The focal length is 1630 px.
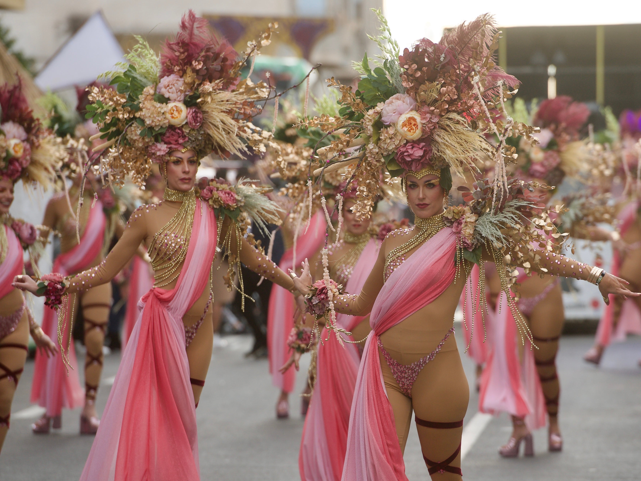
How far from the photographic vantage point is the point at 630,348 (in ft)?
71.9

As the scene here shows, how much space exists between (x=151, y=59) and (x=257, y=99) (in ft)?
1.99

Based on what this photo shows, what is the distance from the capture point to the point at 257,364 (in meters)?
19.7

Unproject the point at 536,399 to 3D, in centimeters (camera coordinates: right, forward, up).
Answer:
(156, 1175, -114)

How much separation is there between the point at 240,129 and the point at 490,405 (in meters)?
3.87

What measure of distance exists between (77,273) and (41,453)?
1380 millimetres

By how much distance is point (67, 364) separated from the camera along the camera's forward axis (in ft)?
28.1

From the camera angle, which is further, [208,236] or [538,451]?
[538,451]

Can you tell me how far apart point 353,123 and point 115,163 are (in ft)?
5.53

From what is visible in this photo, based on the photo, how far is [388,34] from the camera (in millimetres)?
7186

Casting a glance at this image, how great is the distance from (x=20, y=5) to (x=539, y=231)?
1894cm

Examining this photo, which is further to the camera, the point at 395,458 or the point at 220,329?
the point at 220,329

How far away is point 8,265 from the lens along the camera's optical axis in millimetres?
9594

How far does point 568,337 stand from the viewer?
2391 centimetres

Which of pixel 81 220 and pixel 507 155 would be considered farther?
pixel 81 220

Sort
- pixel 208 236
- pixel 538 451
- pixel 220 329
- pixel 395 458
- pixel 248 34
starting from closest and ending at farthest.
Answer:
pixel 395 458, pixel 208 236, pixel 538 451, pixel 220 329, pixel 248 34

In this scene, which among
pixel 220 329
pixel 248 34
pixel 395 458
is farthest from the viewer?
pixel 248 34

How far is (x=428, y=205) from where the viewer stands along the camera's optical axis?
281 inches

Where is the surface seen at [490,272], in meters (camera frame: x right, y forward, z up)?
(1.40, 13.43, -0.27)

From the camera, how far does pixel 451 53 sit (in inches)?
270

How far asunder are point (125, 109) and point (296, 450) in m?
4.17

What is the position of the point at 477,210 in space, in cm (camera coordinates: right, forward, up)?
(67, 699, 13)

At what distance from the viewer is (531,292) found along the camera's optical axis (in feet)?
37.5
